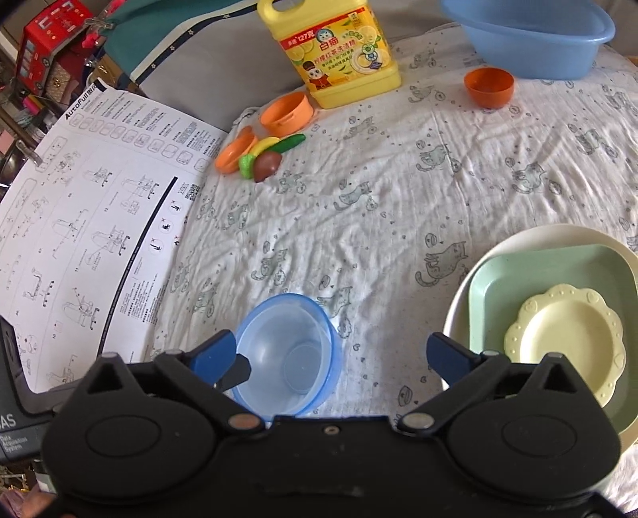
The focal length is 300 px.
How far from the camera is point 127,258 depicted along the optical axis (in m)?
0.462

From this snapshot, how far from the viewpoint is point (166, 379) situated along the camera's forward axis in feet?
0.234

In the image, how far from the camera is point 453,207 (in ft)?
0.845

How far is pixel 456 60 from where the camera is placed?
14.25 inches

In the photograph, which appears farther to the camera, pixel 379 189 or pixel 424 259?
pixel 379 189

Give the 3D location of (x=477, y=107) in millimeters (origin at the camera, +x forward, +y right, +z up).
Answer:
(301, 184, 195)

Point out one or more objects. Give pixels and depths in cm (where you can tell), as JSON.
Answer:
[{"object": "blue basin", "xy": [530, 35]}, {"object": "cream scalloped dish", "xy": [566, 330], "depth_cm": 15.6}, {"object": "green square plate", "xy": [537, 275], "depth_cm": 18.4}, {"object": "pale plate", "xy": [497, 250], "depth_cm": 19.9}, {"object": "small orange bowl", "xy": [487, 85], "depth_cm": 29.0}]

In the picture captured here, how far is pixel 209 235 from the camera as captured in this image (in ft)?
1.423

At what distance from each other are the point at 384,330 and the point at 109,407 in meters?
0.209

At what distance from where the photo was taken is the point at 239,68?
53.3cm

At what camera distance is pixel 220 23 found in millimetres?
431

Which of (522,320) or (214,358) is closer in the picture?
(214,358)

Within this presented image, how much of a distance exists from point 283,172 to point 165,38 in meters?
0.516

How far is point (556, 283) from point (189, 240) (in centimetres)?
50.1

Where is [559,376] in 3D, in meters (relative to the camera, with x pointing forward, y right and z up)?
(0.065, 0.069, -0.034)

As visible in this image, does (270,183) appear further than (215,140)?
No

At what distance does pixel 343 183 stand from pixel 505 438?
0.320m

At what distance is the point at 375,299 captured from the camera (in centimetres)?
25.0
